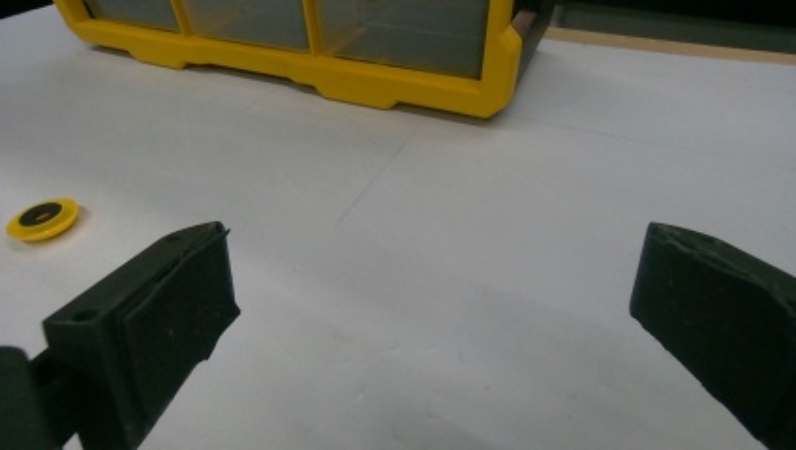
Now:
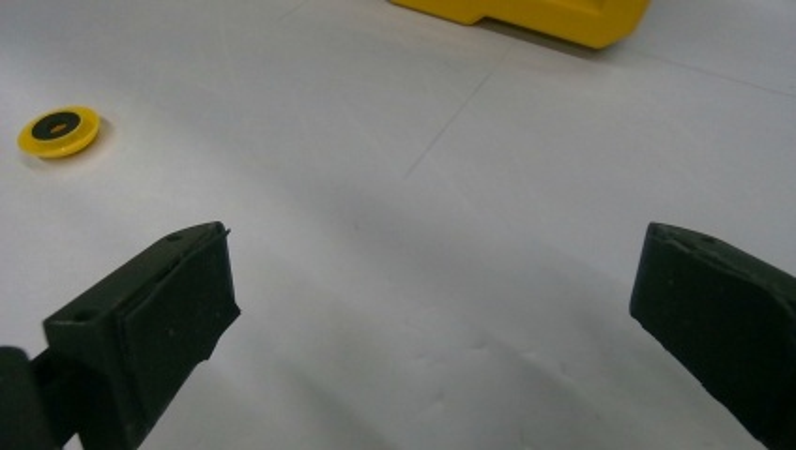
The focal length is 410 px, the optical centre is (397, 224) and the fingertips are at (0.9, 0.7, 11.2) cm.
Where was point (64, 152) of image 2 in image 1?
[46, 235]
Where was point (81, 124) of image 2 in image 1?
[62, 211]
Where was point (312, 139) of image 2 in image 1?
[258, 206]
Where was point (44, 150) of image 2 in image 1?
[28, 235]
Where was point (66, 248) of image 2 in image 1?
[46, 311]
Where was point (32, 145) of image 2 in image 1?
[19, 231]
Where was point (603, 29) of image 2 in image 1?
[486, 103]
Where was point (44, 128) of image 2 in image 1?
[29, 217]
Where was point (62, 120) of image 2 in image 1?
[46, 210]
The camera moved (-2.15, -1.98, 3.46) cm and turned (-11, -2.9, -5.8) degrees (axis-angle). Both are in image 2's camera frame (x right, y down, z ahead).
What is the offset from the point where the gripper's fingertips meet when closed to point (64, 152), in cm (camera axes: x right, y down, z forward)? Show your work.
Match in image 1: (46, 235)
Lens distortion: small
Without the rotation = (46, 235) rotated by (11, 2.9, 5.8) degrees = (78, 123)
Shift in y = 123 - 152 = -29 px
Pixels from centre = 123 - 224 = -101 px
Depth = (focal length * move down - pixels from centre * move ahead) / shift = (410 * (-1.98) - (-101) * 3.46) / (-29) = (-811.8 - (-349.46)) / (-29) = -462.34 / (-29) = 15.9 cm
Right of the camera = (x - centre x) * depth / focal length = (64 - 397) * 15.9 / 410 = -12.9 cm
Down from the camera = (y - centre y) * depth / focal length = (152 - 224) * 15.9 / 410 = -2.8 cm
Offset = (right, down, depth) - fingertips = (-12.9, -2.8, 15.9) - (0.9, 0.7, 11.2) = (-13.8, -3.5, 4.7) cm
Between the fingers? no
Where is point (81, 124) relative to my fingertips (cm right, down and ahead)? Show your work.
Match in image 1: (62, 211)
Lens distortion: small
Without the rotation = (62, 211) rotated by (11, 2.9, 5.8) degrees = (92, 100)
Shift in y = 100 - 124 = -24 px
Pixels from centre = 100 - 224 = -124 px
Depth = (focal length * move down - pixels from centre * move ahead) / shift = (410 * (-1.98) - (-124) * 3.46) / (-24) = (-811.8 - (-429.04)) / (-24) = -382.76 / (-24) = 15.9 cm
Right of the camera: about -12.4 cm
Down from the camera: about -4.0 cm
Offset = (right, down, depth) - fingertips = (-12.4, -4.0, 15.9) - (0.9, 0.7, 11.2) = (-13.3, -4.7, 4.7) cm
Between the fingers? no
